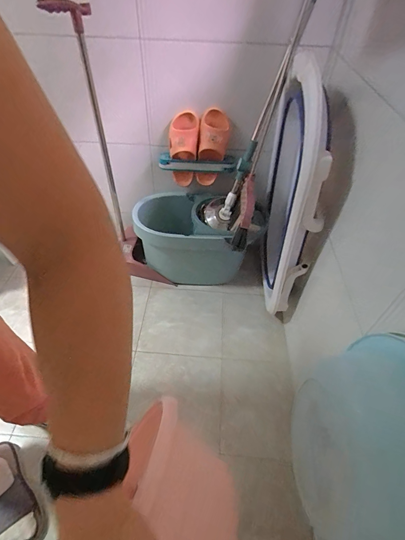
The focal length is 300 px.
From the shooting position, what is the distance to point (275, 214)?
1128 millimetres

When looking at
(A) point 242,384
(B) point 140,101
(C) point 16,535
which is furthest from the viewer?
(B) point 140,101

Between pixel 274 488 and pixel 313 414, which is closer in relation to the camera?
pixel 313 414

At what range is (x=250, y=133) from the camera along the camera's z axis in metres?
1.034

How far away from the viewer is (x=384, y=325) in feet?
1.667

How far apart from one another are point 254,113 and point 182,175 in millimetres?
319

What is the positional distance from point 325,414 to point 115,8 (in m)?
1.213

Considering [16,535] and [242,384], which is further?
[242,384]

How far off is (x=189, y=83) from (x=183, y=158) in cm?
21.7

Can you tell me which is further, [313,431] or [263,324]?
[263,324]

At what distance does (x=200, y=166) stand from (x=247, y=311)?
562 millimetres

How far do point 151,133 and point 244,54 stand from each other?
38.7 centimetres

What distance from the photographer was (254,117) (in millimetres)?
1010

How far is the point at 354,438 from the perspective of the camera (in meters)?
0.383

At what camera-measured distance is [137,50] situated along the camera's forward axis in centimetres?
96.8

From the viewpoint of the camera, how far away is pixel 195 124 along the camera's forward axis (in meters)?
1.042

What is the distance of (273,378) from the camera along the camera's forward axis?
959mm

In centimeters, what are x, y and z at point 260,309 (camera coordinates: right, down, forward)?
(22.1, 15.7, 113.6)

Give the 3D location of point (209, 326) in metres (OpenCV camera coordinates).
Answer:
(0.025, 0.217, 1.103)

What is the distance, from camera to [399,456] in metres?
0.344

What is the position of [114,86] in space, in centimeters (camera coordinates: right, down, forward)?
(-30.3, -62.1, 105.9)

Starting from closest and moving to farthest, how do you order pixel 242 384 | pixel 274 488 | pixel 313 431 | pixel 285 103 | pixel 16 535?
pixel 313 431
pixel 16 535
pixel 274 488
pixel 285 103
pixel 242 384

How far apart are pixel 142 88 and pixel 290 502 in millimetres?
1317
